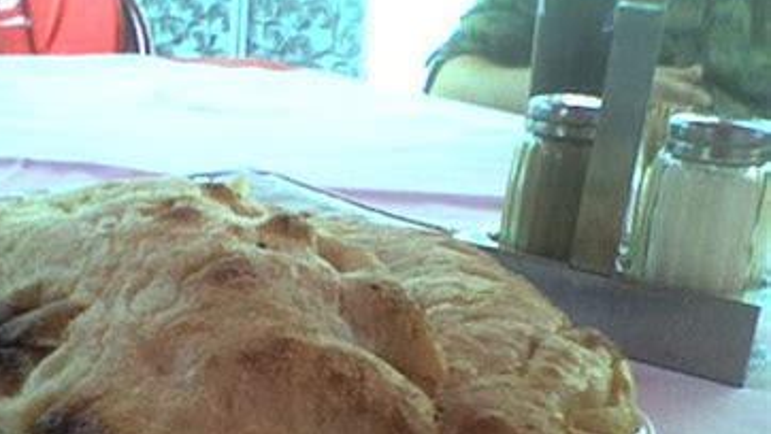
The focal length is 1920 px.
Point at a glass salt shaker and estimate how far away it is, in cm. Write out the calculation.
Position in the image: (550, 175)
Edge pixels: (531, 252), (569, 94)
Size in pixels = sqrt((569 - 531)^2 + (252 - 94)^2) = 163 px
Real size ≈ 7.0 cm
Depth = focal length * real size / size in pixels = 1920 * 7.0 / 163 = 82.5 cm
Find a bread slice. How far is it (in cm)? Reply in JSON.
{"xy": [162, 392], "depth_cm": 55.7}
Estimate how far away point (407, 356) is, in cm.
59.8
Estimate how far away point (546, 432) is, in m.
0.606
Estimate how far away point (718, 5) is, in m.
0.877
